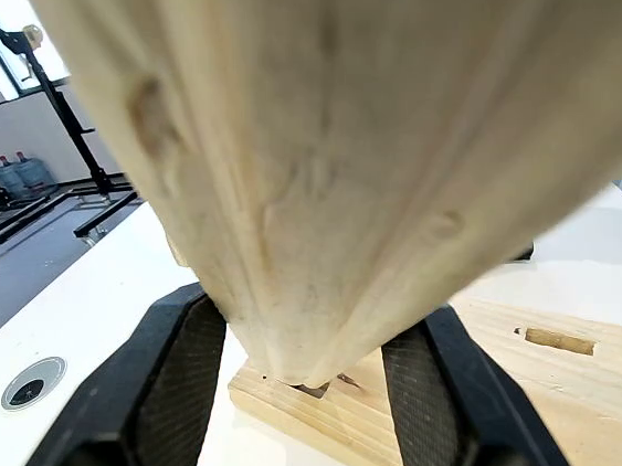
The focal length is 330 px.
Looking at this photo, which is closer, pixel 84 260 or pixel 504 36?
pixel 504 36

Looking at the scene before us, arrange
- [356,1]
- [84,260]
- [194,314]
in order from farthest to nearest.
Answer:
[84,260], [194,314], [356,1]

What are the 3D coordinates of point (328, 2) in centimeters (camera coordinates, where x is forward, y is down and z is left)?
(4.9, -3.2, -0.2)

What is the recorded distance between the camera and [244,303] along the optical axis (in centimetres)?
7.6

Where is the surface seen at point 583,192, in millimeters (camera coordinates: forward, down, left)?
(64, -7, -51)

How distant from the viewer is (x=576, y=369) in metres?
0.18

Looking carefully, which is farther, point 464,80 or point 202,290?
point 202,290

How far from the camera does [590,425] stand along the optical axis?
0.501ft

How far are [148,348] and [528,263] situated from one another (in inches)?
13.64

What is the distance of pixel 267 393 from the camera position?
212 mm

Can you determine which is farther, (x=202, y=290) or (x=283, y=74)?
(x=202, y=290)

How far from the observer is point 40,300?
42.6cm

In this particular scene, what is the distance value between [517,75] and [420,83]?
0.051 feet

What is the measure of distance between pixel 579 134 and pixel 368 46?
38 millimetres

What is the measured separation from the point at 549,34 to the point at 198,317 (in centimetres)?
7.8

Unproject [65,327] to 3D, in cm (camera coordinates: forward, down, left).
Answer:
(37.1, 10.7, 27.6)

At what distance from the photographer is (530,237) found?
69 mm

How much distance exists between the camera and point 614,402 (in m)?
0.16

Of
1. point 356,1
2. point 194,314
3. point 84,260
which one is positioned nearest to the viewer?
point 356,1

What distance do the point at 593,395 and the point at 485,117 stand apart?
0.19 metres

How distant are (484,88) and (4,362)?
0.48 metres

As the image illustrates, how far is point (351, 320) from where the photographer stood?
0.07 m

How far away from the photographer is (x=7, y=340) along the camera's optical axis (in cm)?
36.8
